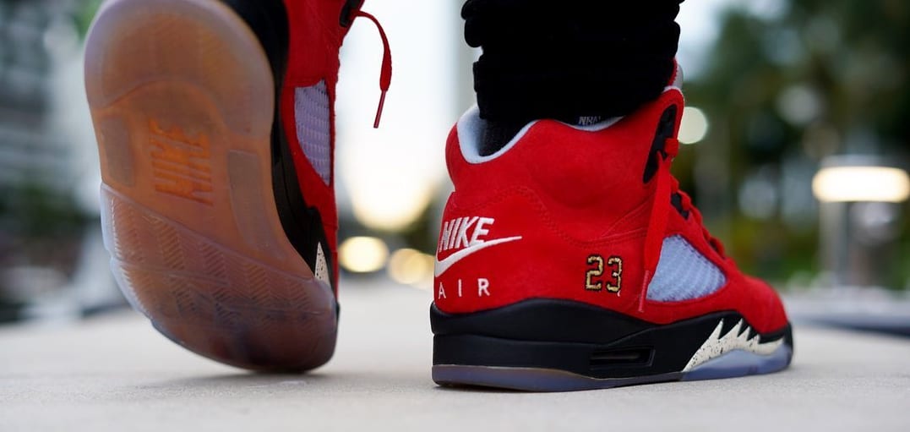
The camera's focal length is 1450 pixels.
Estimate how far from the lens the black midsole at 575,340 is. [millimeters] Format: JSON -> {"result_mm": 788}
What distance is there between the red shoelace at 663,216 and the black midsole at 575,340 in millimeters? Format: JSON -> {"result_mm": 95}
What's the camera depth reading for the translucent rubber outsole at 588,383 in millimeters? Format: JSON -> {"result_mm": 794}
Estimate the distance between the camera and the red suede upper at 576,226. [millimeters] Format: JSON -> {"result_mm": 802}
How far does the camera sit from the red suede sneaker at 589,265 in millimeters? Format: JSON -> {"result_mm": 797}
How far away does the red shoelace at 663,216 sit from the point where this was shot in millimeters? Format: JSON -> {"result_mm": 829}
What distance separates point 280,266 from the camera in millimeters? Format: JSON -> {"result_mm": 833}
